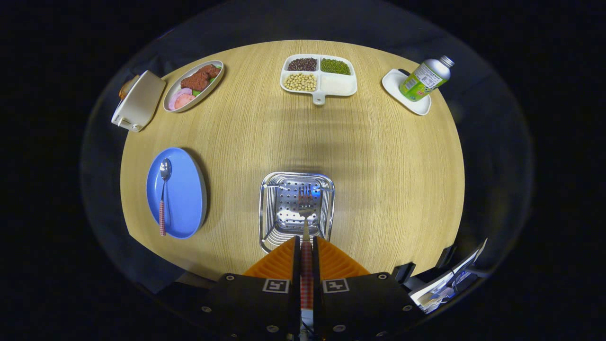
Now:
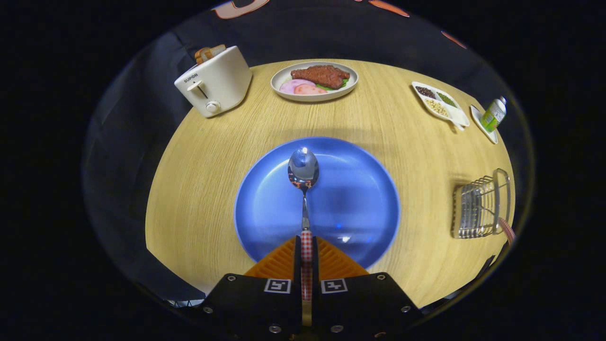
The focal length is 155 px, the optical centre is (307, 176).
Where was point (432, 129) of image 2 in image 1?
[279, 110]
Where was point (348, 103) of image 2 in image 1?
[207, 104]
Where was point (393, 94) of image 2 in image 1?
[253, 79]
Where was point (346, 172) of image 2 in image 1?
[187, 168]
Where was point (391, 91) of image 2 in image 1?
[254, 75]
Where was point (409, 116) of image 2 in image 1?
[254, 102]
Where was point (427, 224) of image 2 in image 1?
[245, 208]
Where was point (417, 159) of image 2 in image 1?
[242, 149]
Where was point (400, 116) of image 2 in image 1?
[244, 105]
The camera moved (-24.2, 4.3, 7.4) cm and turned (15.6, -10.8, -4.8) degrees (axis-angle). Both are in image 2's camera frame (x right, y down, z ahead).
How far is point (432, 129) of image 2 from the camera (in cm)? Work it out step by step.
Same point in image 1: (279, 110)
Lens distortion: too large to triangulate
Estimated depth ≈ 21.9 cm
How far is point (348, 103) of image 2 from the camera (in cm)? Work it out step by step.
Same point in image 1: (207, 104)
Lens distortion: too large to triangulate
Estimated depth ≈ 27.0 cm
